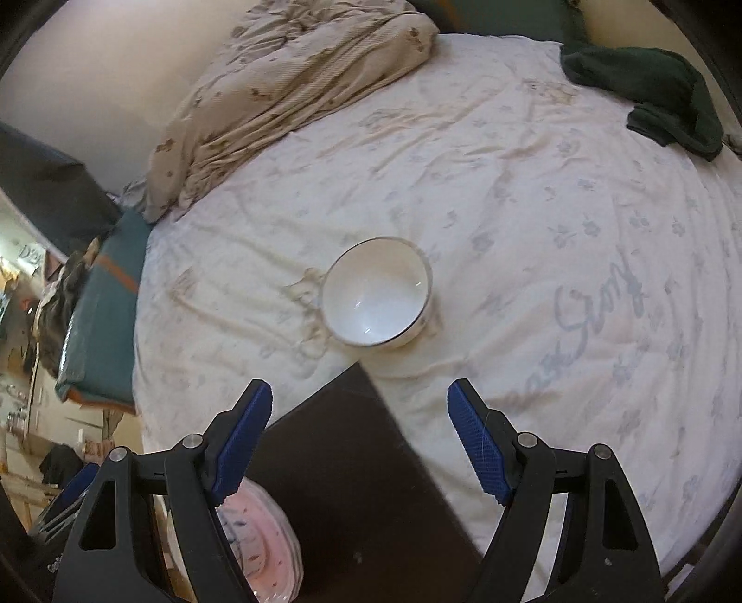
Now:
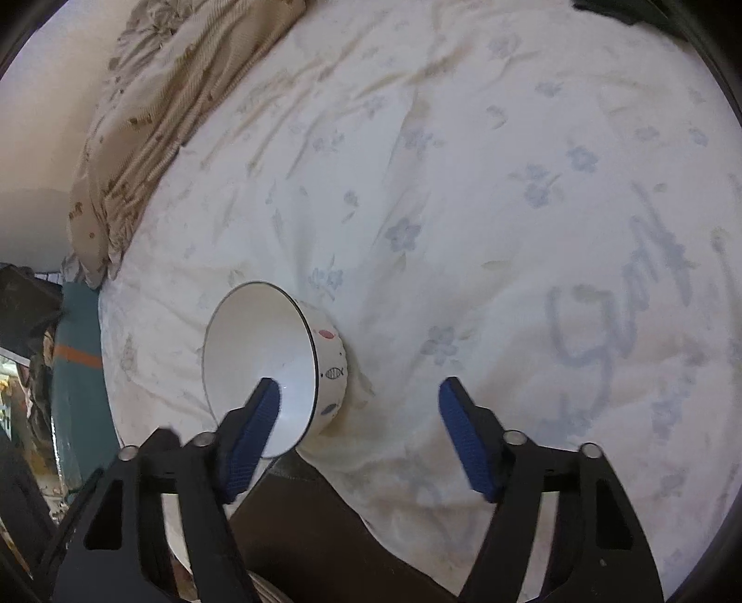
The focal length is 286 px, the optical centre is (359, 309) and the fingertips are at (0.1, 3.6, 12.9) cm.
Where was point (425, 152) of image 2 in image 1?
[504, 203]
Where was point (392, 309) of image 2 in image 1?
[467, 280]
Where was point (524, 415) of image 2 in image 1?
[535, 349]
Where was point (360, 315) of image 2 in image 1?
[447, 279]
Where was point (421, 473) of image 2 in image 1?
[470, 375]
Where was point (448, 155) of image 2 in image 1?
[517, 208]
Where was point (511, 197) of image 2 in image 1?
[546, 239]
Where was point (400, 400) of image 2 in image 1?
[461, 333]
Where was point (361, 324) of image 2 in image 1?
[447, 285]
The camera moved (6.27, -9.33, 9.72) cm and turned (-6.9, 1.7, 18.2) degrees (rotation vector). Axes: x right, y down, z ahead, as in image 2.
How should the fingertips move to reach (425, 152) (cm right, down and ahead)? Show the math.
Same point in image 1: (504, 203)
Lens distortion: too large to triangulate
Estimated depth: about 17.6 cm
Right of the camera: about 4.7 cm
Down from the camera: about -11.0 cm
From the fingertips = (right, down, depth) - fingertips = (4.7, -11.0, 17.6) - (0.1, 3.6, 12.9) = (4.6, -14.6, 4.7) cm
Would closing now pinch that exact spot? no
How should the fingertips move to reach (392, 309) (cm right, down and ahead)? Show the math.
Same point in image 1: (467, 280)
Lens distortion: small
With the camera's turn undone = (467, 280) rotated by (6.9, -1.7, -18.2) degrees = (440, 214)
Shift in y = 214 - 309 = -95 px
Pixels from centre = 214 - 309 = -95 px
Depth = (focal length * move down - pixels from centre * move ahead) / shift = (286 * (-9.33) - (-95) * 9.72) / (-95) = (-2668.38 - (-923.4)) / (-95) = -1744.98 / (-95) = 18.4 cm
Right of the camera = (x - centre x) * depth / focal length = (392 - 359) * 18.4 / 286 = 2.1 cm
Down from the camera = (y - centre y) * depth / focal length = (309 - 309) * 18.4 / 286 = 0.0 cm
From the fingertips = (right, down, depth) - fingertips = (2.1, 0.0, 18.4) - (0.1, 3.6, 12.9) = (2.0, -3.6, 5.5) cm
Would closing now pinch that exact spot? no
